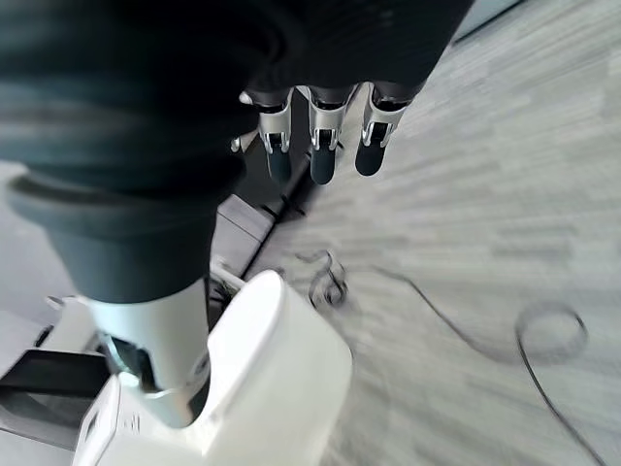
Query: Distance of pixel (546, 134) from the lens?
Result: approx. 907 mm
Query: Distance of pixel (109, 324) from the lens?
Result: approx. 83 mm
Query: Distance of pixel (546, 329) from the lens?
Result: approx. 660 mm
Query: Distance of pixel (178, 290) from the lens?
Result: approx. 83 mm
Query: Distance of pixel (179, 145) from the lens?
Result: approx. 64 mm
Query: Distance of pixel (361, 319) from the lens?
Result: approx. 1118 mm
